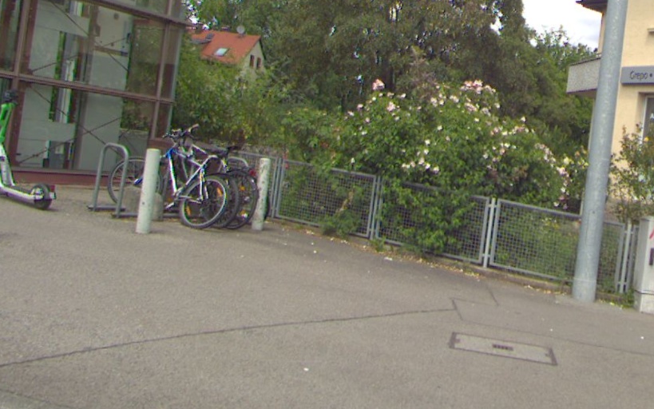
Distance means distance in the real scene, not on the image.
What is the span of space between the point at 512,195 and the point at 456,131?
115 centimetres

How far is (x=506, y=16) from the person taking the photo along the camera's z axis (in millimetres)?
43160

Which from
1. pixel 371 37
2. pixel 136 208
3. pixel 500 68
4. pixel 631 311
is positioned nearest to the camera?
pixel 631 311

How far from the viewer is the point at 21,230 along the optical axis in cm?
808

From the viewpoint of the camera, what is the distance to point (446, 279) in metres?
8.99

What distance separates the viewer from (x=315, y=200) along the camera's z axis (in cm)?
1192

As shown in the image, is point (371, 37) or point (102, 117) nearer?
point (102, 117)

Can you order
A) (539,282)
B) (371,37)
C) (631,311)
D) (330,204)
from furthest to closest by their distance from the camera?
(371,37), (330,204), (539,282), (631,311)

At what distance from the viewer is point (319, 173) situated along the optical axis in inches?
446

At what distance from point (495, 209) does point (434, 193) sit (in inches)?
31.5

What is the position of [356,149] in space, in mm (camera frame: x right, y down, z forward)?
(425, -719, 10899)

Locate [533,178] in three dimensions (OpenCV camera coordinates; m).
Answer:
(2.79, -0.33, 10.38)

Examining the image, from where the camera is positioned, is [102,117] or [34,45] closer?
[34,45]

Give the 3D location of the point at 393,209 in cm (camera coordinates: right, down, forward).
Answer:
(89, 7, 1044)

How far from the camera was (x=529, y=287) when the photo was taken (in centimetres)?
937

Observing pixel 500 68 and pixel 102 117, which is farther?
pixel 500 68

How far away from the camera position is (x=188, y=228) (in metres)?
9.71

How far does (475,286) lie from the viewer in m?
8.92

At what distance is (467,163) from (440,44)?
2841 cm

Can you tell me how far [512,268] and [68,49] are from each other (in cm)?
689

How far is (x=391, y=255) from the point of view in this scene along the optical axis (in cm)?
1012

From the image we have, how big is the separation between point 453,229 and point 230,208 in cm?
274

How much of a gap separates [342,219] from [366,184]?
0.56 m
